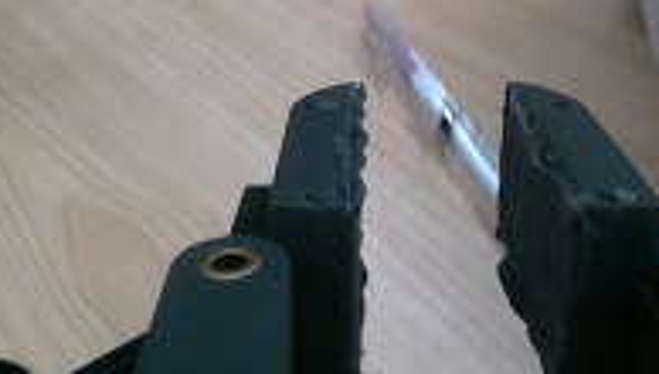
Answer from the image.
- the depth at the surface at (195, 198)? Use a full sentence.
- From where the picture was taken, the surface at (195, 198) is about 21.5 centimeters away.
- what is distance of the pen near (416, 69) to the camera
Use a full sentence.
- From the lens, the pen near (416, 69) is about 22.7 centimeters away.
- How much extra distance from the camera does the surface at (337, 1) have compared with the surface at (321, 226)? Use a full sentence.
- The offset in depth of the surface at (337, 1) relative to the surface at (321, 226) is 18.5 centimeters.
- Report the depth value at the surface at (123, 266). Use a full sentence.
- The distance from the camera to the surface at (123, 266) is 20.4 centimeters.
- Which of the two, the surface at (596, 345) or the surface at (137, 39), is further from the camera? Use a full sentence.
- Comparing how far the surface at (596, 345) and the surface at (137, 39) are from the camera, the farther is the surface at (137, 39).
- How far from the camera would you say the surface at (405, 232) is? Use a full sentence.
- The image puts the surface at (405, 232) at a depth of 20.1 centimeters.
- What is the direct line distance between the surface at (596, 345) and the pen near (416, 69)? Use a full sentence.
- From the surface at (596, 345) to the pen near (416, 69) it is 15.9 centimeters.
